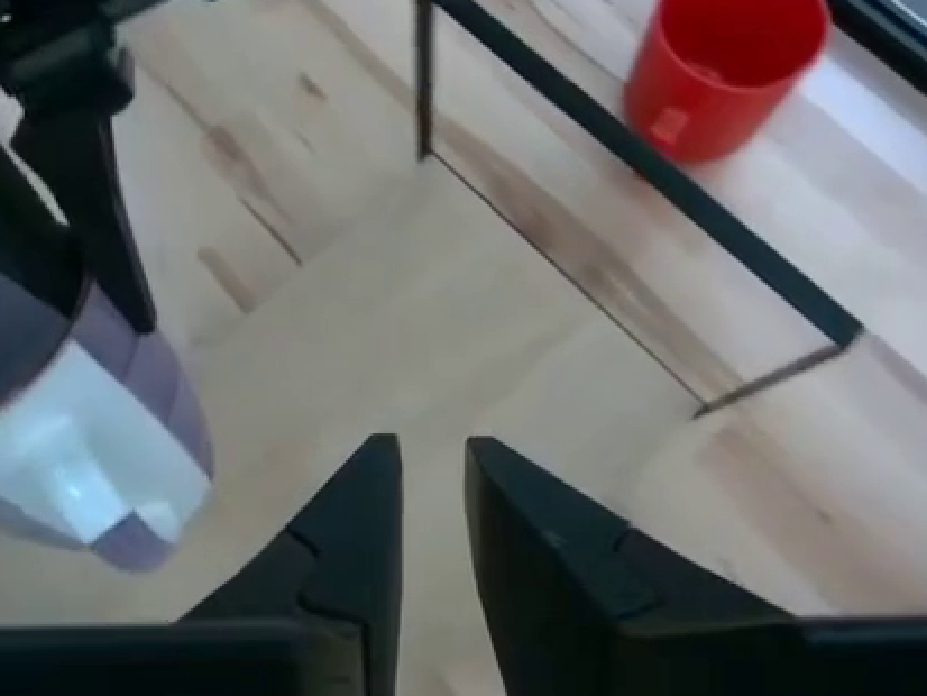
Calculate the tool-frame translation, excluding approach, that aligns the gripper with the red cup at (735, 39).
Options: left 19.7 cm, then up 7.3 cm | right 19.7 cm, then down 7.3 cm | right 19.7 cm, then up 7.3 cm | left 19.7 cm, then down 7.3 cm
right 19.7 cm, then up 7.3 cm
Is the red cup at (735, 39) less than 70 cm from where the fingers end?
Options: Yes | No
Yes
